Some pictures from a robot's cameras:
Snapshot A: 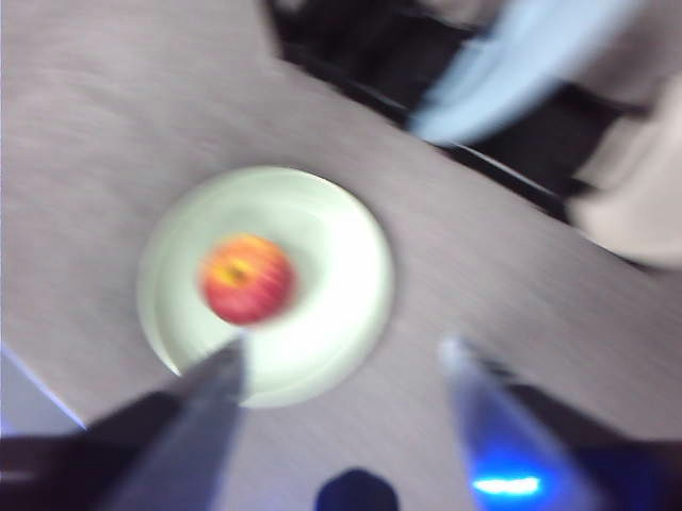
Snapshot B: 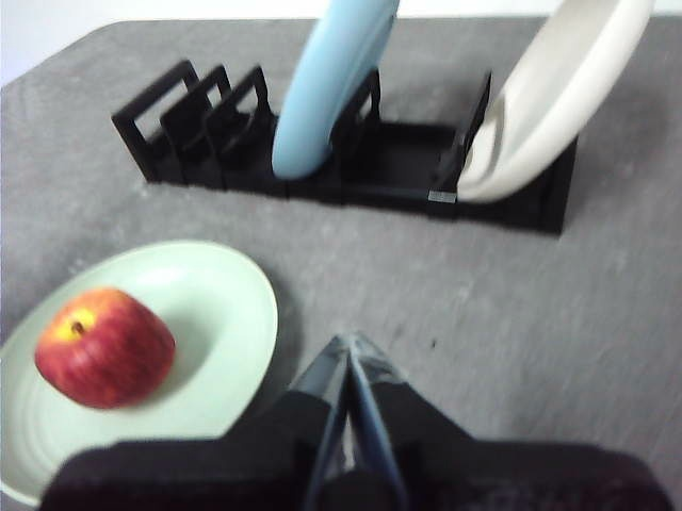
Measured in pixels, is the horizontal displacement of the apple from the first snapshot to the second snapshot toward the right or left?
left
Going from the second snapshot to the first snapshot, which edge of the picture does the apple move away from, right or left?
left
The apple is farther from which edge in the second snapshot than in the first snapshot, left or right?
right
